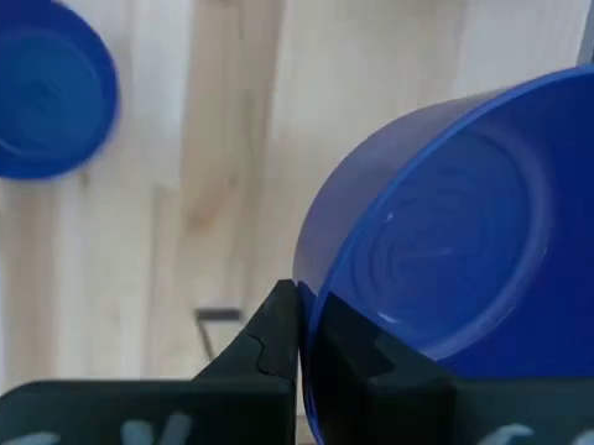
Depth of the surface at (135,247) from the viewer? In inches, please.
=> 12.8
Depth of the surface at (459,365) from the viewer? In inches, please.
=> 6.1
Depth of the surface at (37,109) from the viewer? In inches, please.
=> 11.1
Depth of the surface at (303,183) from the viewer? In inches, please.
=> 8.3
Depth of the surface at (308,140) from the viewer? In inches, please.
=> 8.2
